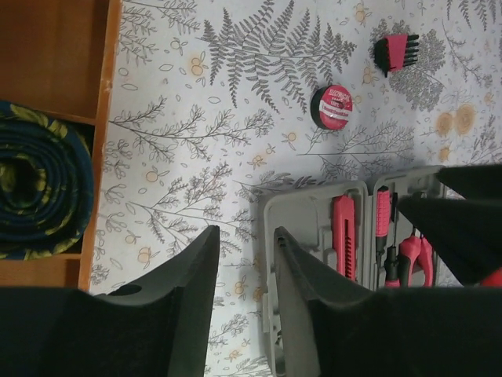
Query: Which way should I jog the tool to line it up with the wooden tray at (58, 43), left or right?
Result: Left.
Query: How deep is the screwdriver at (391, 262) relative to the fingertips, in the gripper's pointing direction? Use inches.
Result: Approximately 3.3 inches.
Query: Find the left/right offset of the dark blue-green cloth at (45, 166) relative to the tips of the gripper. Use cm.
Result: Left 12.1 centimeters.
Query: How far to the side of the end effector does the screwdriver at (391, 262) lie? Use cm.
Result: Right 16.8 centimeters.
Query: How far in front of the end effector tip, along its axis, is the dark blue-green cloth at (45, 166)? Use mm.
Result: Approximately 48 millimeters.
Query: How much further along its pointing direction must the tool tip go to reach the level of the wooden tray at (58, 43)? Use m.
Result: Approximately 0.125 meters.
